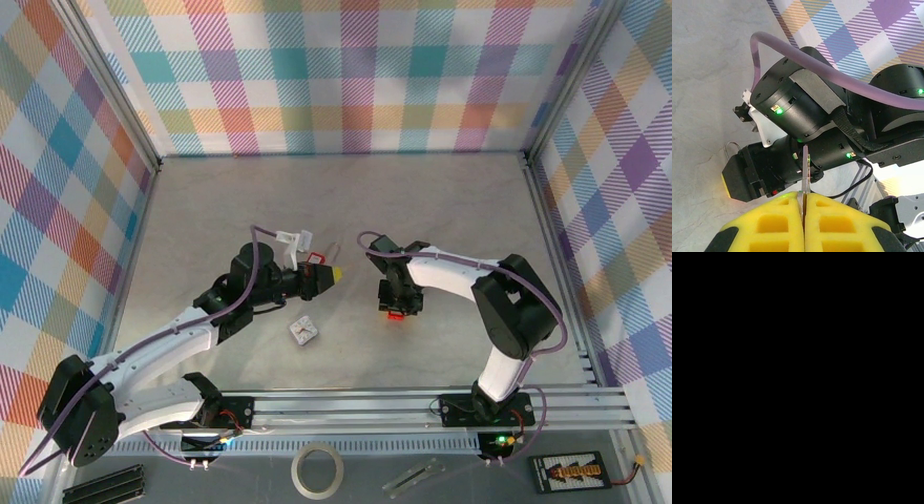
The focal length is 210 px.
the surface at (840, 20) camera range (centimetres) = 65.9
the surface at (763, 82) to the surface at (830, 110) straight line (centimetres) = 6.4
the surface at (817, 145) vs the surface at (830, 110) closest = surface at (830, 110)
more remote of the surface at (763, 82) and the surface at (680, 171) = surface at (680, 171)
